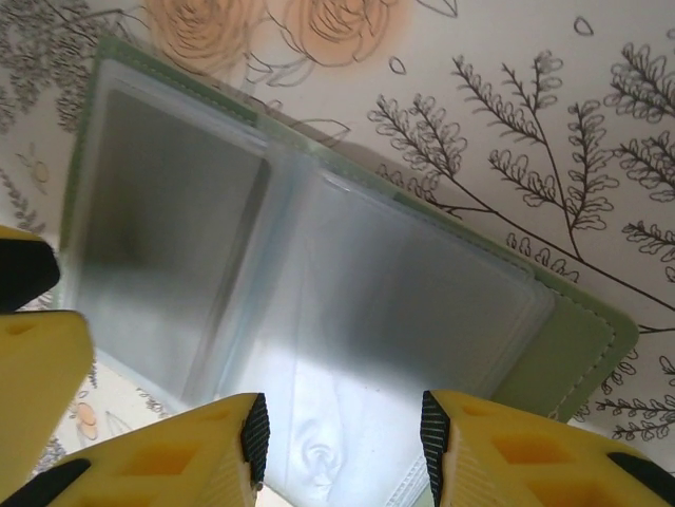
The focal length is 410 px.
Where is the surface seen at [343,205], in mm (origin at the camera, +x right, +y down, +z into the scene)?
(1, -12, 106)

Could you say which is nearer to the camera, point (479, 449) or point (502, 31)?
point (479, 449)

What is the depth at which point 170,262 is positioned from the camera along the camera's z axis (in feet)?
0.434

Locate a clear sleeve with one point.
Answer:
(411, 317)

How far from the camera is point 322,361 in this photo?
119mm

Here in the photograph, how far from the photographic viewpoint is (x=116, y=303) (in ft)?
0.485

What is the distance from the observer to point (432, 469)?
8.7cm

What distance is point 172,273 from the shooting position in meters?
0.133

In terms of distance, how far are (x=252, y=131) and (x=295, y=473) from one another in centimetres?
10.7

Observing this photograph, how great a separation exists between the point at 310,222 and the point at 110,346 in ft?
0.330

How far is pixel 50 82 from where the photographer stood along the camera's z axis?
13.8 centimetres

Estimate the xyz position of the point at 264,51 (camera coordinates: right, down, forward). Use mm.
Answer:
(-20, -53, 107)

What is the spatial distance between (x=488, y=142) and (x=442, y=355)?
0.174 ft

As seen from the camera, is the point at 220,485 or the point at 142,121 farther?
the point at 142,121

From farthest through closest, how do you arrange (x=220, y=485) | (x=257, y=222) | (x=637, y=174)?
(x=257, y=222)
(x=637, y=174)
(x=220, y=485)

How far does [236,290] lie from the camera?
12.3 centimetres

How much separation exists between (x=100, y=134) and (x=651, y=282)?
0.521 feet

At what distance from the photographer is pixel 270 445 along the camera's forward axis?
134mm
